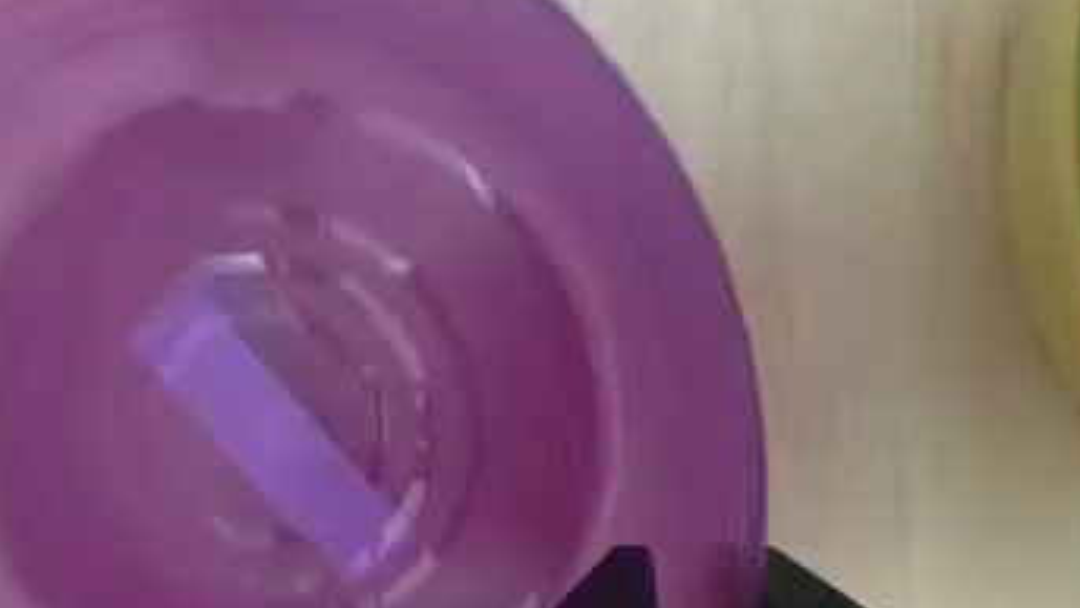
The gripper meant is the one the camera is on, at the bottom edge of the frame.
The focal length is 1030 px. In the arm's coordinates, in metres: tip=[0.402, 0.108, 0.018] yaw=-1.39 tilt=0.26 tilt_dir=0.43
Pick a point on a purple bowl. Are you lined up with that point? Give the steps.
Purple bowl: at (181, 351)
Spot straight below the gripper: (702, 537)
Offset right in the image ≈ -0.066 m
Offset up in the image ≈ 0.024 m
Image right, in the arm's axes = (cos(yaw), sin(yaw)) = (cos(-1.39), sin(-1.39)) = (0.180, -0.984)
Image up, in the arm's axes = (-sin(yaw), cos(yaw)) = (0.984, 0.180)
Move = offset right * image right + offset up * image up = -0.066 * (0.180, -0.984) + 0.024 * (0.984, 0.180) = (0.012, 0.069) m
New position = tip + move = (0.402, 0.108) + (0.012, 0.069) = (0.414, 0.177) m
Length of the move = sqrt(0.012^2 + 0.069^2) = 0.070 m
Lined up (within 0.02 m)? 0.070 >= 0.02, so no
